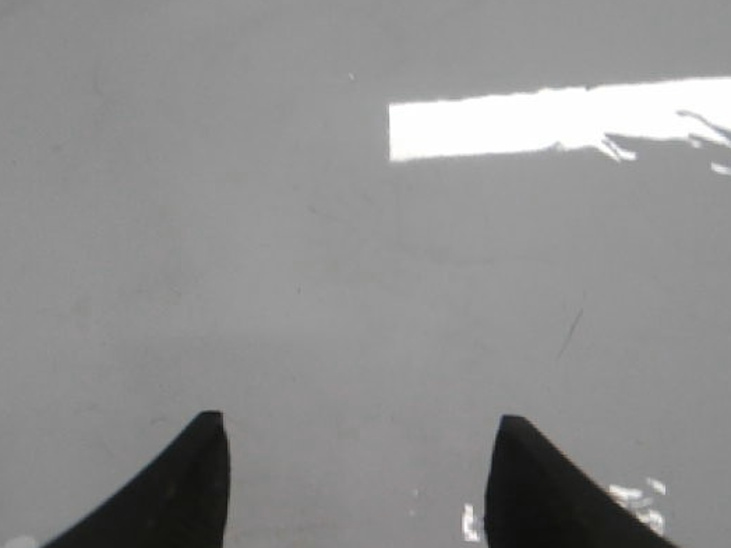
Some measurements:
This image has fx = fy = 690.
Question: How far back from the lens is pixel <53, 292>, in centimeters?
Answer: 22.3

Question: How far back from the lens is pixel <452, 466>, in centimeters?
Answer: 21.1

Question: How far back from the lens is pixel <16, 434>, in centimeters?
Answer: 21.6

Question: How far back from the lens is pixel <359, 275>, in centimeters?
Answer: 22.2

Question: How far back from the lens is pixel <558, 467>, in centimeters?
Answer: 9.6

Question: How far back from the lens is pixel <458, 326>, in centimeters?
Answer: 21.9

